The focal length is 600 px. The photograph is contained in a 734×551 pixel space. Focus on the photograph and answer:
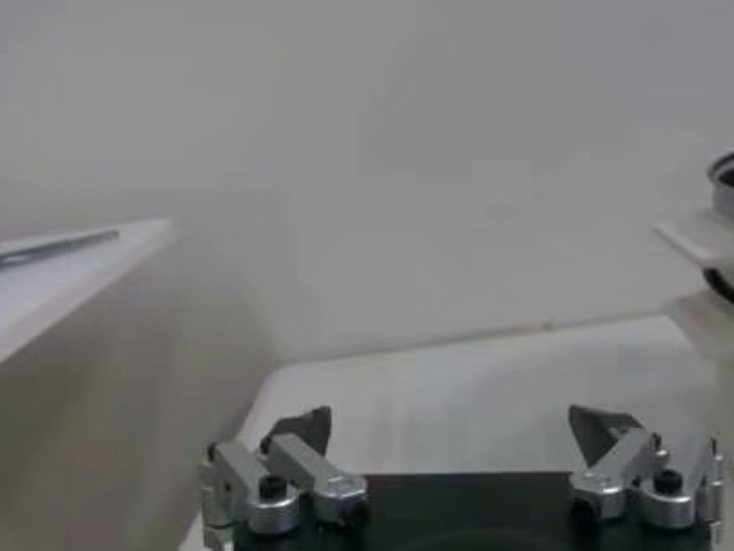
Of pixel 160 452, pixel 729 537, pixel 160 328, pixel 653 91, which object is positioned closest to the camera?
pixel 729 537

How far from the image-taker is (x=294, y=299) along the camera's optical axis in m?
0.72

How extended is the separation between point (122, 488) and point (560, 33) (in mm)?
786

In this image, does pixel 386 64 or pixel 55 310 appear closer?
pixel 55 310

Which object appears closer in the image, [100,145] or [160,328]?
[100,145]

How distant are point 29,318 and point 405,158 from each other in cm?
40.3

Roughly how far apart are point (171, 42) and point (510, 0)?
353 mm

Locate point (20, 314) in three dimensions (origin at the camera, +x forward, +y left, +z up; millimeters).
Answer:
(381, 210, -24)

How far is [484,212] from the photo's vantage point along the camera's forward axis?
67.2cm

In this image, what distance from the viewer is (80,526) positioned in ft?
2.79

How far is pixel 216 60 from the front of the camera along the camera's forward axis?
63.8 centimetres

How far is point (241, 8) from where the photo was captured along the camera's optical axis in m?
0.62

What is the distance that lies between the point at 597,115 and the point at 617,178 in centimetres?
7.5

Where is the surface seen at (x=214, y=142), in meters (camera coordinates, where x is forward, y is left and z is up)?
(0.666, 0.164, 0.145)

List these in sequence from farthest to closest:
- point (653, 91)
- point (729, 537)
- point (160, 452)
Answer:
point (160, 452), point (653, 91), point (729, 537)

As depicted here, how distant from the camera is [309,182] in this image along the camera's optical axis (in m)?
0.67

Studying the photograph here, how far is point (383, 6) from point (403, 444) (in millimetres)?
434

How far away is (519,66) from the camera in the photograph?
24.32 inches

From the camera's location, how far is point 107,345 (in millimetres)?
758

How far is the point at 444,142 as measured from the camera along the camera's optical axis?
0.65m

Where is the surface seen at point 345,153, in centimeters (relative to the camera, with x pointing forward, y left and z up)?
(66.1, 2.2, 13.4)

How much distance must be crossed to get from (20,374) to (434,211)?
553 mm
